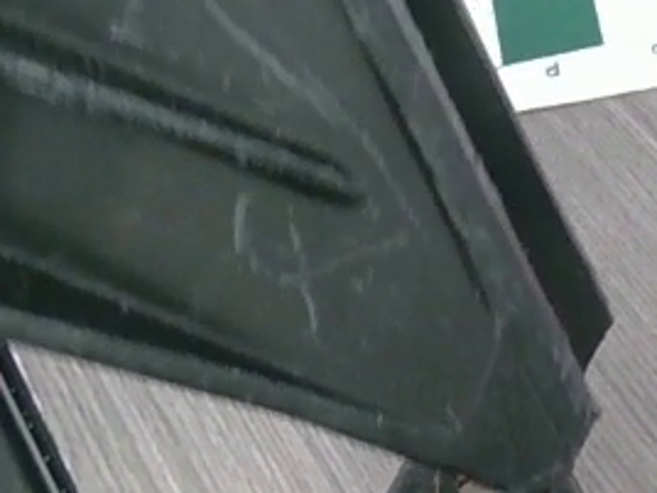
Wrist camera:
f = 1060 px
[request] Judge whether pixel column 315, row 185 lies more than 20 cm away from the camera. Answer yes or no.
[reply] no
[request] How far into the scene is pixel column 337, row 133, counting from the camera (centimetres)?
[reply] 10.6 cm
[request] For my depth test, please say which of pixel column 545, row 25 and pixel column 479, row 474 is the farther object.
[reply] pixel column 545, row 25
